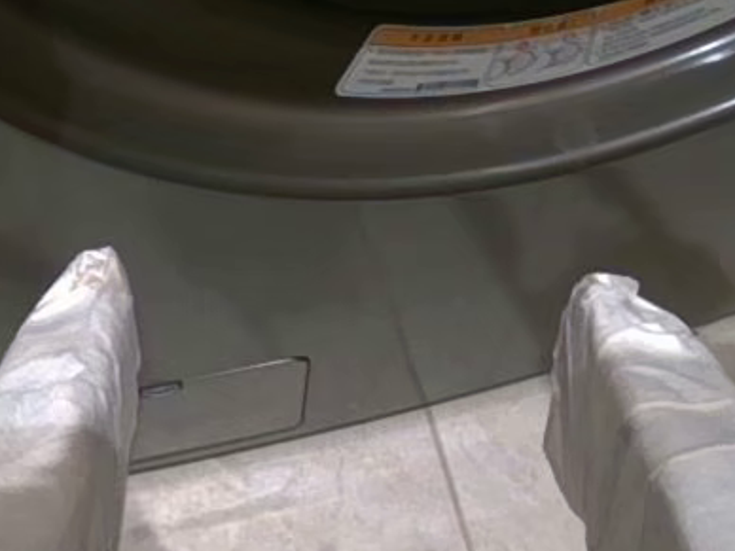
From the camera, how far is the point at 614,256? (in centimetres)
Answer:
67.1
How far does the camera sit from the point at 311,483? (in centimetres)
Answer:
77.7
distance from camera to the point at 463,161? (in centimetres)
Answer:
54.3
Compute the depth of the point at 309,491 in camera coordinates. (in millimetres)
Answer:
775
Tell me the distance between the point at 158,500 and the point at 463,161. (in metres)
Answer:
0.335
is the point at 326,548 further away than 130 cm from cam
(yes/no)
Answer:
No.
